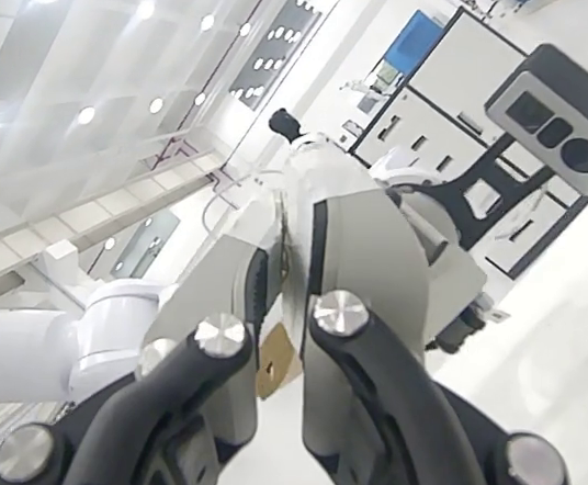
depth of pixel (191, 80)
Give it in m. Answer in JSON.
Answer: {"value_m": 6.428}
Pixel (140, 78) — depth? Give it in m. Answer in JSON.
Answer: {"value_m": 5.583}
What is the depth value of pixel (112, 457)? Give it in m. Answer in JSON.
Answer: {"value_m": 0.068}
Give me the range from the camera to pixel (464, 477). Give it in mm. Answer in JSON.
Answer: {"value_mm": 68}
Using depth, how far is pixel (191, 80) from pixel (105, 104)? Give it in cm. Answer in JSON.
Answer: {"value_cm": 135.4}
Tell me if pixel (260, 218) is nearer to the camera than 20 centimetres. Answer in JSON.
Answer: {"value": true}
